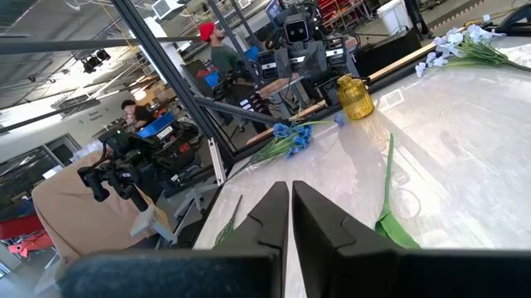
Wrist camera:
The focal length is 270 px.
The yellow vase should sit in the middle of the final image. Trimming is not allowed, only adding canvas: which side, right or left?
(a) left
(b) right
(b)
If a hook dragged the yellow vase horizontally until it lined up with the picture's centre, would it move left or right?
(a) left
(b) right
(a)
